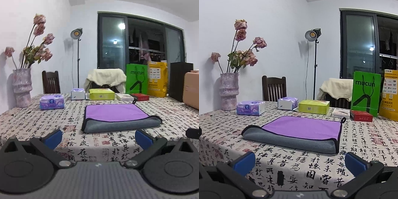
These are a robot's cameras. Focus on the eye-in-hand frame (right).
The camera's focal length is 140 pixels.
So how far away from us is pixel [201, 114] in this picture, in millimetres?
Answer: 703
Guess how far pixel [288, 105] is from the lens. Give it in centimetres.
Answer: 82.9
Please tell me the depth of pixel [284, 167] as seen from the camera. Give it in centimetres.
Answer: 26.6
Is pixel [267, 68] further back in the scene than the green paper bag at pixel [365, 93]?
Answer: Yes
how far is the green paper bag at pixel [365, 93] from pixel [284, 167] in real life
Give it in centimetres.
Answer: 69.4
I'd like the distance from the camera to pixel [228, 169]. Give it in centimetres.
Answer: 6.9
